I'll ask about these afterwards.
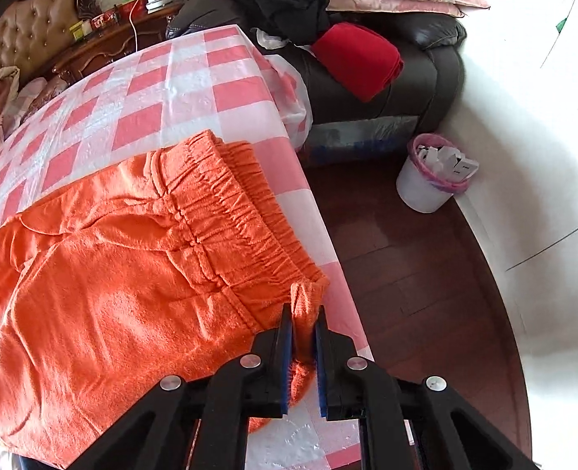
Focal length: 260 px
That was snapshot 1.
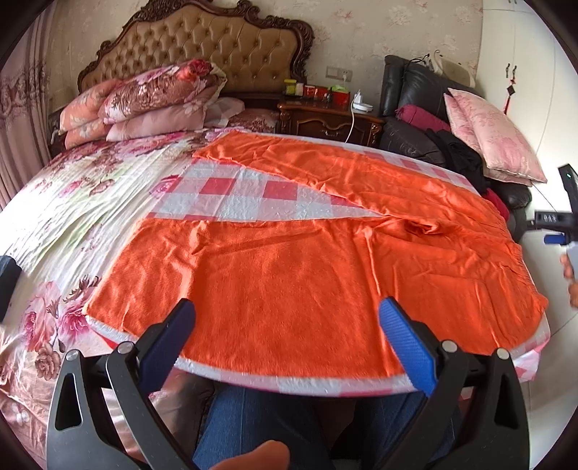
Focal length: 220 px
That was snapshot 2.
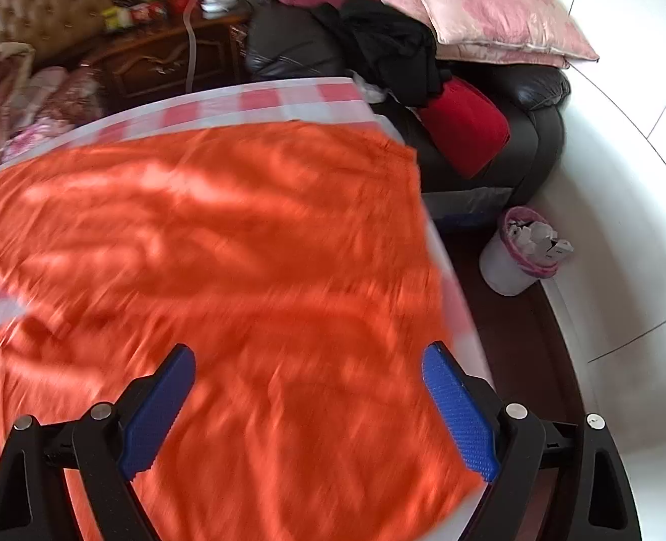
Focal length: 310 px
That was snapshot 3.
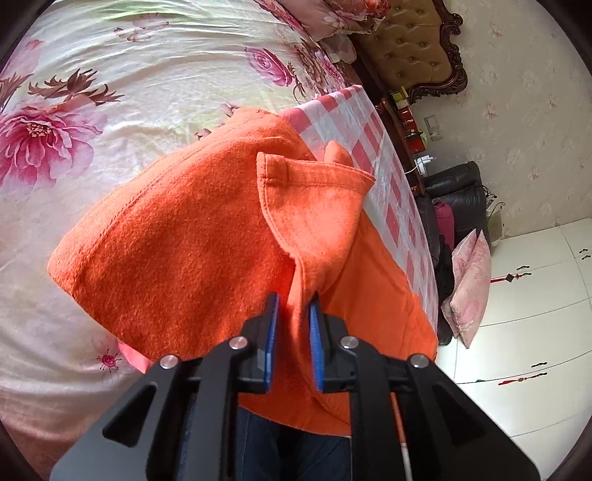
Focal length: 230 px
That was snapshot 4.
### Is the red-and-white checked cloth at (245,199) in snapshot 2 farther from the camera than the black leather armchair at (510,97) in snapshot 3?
no

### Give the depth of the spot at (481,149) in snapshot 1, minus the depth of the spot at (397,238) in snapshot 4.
30.5 cm

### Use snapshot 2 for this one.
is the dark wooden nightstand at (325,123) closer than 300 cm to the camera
yes

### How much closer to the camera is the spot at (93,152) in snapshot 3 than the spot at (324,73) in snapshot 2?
90.2 cm

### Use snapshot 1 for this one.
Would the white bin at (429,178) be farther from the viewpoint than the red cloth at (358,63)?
yes

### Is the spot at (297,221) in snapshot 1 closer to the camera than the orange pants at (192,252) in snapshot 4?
no

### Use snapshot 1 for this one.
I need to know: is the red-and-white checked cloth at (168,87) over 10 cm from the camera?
yes

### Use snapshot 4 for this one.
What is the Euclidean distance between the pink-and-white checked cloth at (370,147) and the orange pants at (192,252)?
approximately 32.6 cm

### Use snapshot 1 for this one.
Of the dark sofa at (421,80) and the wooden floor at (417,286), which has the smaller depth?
the dark sofa

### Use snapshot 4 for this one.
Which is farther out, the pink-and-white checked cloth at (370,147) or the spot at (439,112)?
the spot at (439,112)

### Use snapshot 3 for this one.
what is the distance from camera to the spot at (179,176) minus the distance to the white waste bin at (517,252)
approximately -51.0 cm

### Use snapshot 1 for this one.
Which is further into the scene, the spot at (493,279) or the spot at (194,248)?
the spot at (493,279)

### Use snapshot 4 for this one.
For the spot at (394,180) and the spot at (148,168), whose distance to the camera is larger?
the spot at (394,180)

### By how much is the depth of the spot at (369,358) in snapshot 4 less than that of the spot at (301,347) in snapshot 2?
13.0 cm

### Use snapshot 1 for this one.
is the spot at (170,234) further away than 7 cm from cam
yes

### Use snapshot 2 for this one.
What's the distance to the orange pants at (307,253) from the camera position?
approximately 27.7 cm

